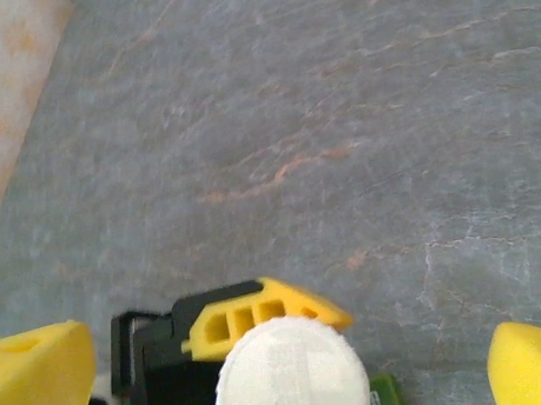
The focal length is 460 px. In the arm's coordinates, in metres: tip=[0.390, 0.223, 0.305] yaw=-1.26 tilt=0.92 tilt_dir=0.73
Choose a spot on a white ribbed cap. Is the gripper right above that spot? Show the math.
White ribbed cap: at (294, 382)
Where the gripper would land: (363, 345)
Gap right in the picture ~ -0.018 m
Gap up in the picture ~ -0.009 m
Picture right, in the arm's axes = (cos(yaw), sin(yaw)) = (cos(-1.26), sin(-1.26)) = (0.306, -0.952)
Picture up, in the arm's axes = (-sin(yaw), cos(yaw)) = (0.952, 0.306)
Move = gap right * picture right + gap up * picture up = -0.018 * (0.306, -0.952) + (-0.009) * (0.952, 0.306) = (-0.014, 0.014) m
Target = tip + move = (0.390, 0.223) + (-0.014, 0.014) = (0.376, 0.237) m
Distance to move = sqrt((-0.014)**2 + 0.014**2) = 0.01980 m
Lined up (within 0.02 m)? 0.01980 < 0.02, so yes
